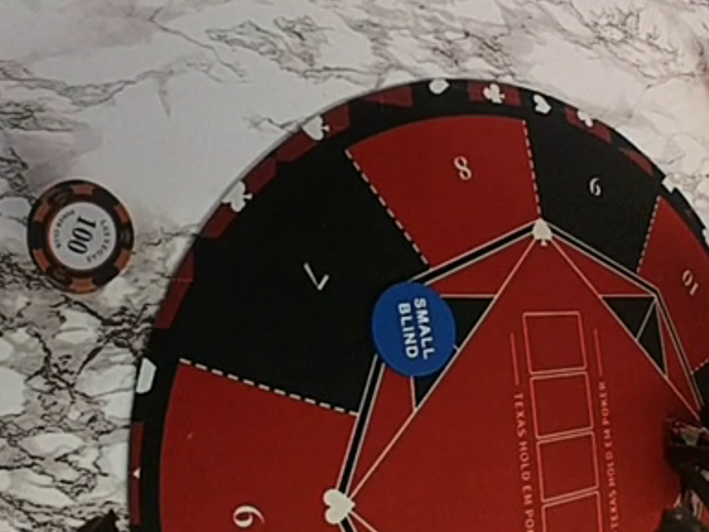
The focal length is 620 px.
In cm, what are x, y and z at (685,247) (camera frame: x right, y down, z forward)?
(25.5, -1.2, 43.2)

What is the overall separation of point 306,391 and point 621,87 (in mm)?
351

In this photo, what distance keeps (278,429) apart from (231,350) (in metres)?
0.042

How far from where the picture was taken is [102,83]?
0.282 meters

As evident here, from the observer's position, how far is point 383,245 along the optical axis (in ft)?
1.060

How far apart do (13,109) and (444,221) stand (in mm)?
234

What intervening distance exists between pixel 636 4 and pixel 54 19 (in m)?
0.489

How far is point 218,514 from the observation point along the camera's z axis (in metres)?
0.256

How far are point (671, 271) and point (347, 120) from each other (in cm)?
26.5

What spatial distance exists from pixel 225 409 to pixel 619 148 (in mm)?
335

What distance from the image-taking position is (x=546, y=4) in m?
0.438

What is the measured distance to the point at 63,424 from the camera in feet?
0.790

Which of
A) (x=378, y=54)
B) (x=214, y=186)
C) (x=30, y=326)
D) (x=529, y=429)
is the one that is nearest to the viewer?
(x=30, y=326)

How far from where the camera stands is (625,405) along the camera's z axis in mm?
366

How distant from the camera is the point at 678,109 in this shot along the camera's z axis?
0.483 m

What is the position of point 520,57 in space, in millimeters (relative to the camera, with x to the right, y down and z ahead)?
(116, -145, 408)

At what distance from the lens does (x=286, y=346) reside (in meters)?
0.288

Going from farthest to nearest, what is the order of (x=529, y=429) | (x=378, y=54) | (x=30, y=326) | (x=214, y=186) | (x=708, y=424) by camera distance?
1. (x=708, y=424)
2. (x=378, y=54)
3. (x=529, y=429)
4. (x=214, y=186)
5. (x=30, y=326)

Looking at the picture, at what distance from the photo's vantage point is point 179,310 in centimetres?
27.1

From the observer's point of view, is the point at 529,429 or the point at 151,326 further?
the point at 529,429

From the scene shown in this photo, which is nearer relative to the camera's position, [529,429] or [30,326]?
[30,326]

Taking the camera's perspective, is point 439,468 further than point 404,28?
No

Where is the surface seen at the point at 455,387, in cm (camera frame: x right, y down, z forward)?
(5.3, 6.4, 31.9)
